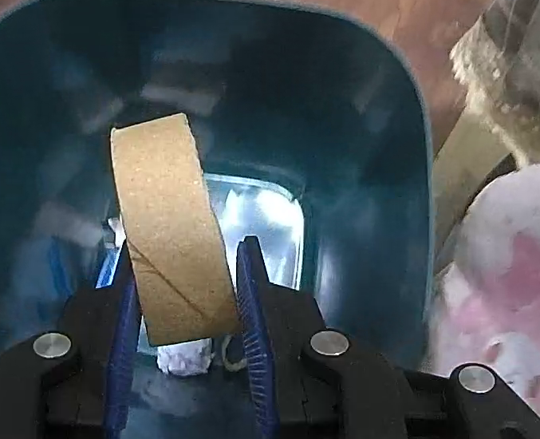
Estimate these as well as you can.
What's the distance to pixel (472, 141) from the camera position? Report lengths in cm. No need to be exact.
49
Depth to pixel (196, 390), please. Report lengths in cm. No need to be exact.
40
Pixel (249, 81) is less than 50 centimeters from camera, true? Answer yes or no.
yes
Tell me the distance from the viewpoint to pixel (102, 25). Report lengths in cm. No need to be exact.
23
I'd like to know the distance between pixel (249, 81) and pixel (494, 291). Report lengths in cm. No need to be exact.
19
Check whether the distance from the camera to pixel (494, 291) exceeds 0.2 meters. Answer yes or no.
no
